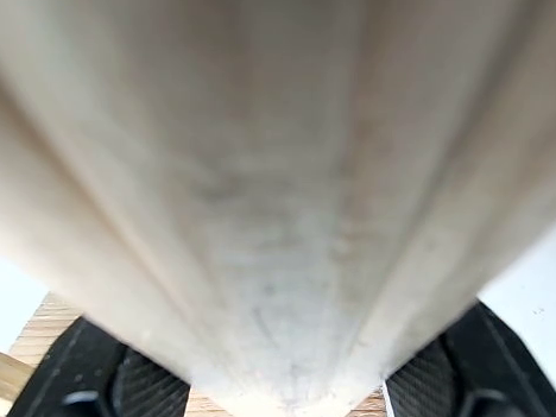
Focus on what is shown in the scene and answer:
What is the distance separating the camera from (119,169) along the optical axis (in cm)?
3.9

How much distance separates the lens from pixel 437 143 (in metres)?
0.038

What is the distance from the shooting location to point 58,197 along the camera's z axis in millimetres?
42

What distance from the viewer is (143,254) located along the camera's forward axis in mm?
48

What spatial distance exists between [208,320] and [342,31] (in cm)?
4.5

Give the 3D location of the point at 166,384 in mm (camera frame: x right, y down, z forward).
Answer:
(-21, 34, 69)

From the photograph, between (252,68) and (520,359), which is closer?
(252,68)

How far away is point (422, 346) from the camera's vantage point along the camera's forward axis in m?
0.064

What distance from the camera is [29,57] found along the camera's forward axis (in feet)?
0.110

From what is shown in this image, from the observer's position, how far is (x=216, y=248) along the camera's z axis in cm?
4.7

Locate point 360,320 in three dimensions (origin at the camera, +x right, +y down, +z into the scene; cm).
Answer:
(1.3, 1.8, 5.8)

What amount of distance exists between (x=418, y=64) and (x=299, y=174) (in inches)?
0.61

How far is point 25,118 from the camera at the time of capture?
0.037 meters

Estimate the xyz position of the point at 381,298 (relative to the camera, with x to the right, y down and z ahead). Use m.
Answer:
(0.016, 0.014, 0.054)

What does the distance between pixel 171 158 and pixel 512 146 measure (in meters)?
0.038

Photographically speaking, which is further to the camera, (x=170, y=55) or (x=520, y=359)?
(x=520, y=359)

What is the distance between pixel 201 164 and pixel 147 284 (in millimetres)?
23

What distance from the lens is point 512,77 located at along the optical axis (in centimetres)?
3.7

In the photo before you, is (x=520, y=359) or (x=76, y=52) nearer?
(x=76, y=52)
